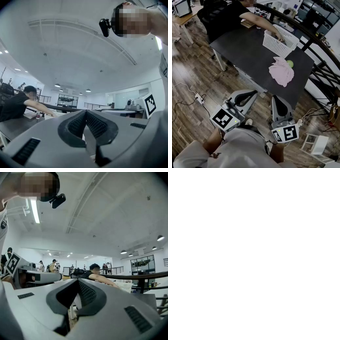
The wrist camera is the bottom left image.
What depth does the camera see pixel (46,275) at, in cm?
11.1 centimetres
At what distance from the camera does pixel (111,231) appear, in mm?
2925 millimetres
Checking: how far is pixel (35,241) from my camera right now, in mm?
1963 millimetres
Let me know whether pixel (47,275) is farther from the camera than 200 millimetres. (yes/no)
No
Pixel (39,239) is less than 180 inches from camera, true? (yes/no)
Yes
